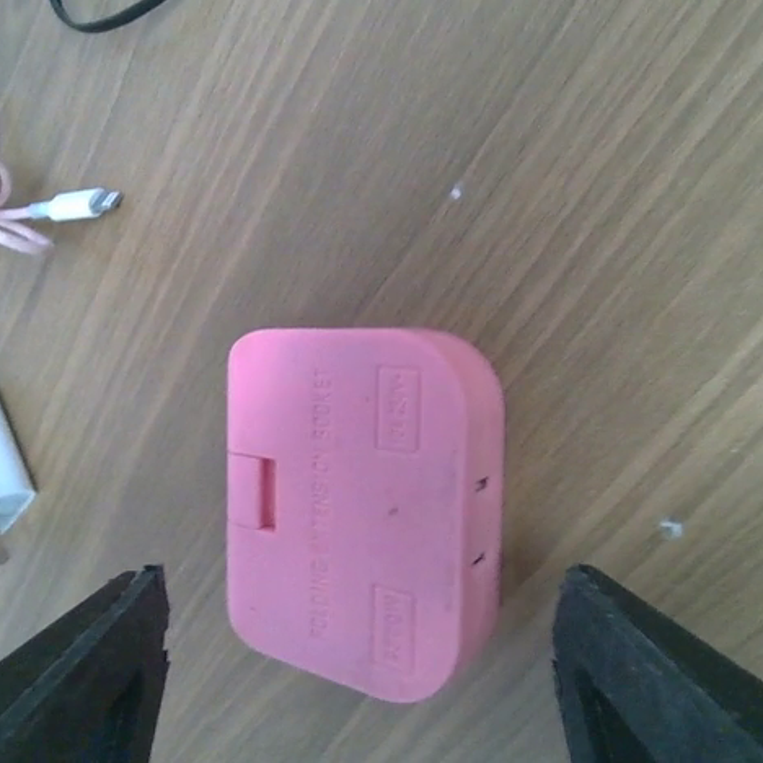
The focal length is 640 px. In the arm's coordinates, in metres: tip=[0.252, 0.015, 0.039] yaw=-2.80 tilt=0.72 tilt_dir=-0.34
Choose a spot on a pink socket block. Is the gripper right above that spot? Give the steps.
Pink socket block: at (367, 429)
Where the gripper would land: (403, 583)
Gap right in the image: about -0.007 m
Gap up in the image: about 0.025 m
Image right, in the arm's axes = (cos(yaw), sin(yaw)) = (cos(-2.80), sin(-2.80)) = (-0.942, -0.335)
Image up, in the arm's axes = (-sin(yaw), cos(yaw)) = (0.335, -0.942)
Move = gap right * image right + gap up * image up = -0.007 * (-0.942, -0.335) + 0.025 * (0.335, -0.942) = (0.015, -0.021) m
Target = tip + move = (0.252, 0.015) + (0.015, -0.021) = (0.267, -0.006) m
Distance to move = sqrt(0.015^2 + (-0.021)^2) = 0.026 m
Lined up (within 0.02 m)? 0.026 >= 0.02, so no
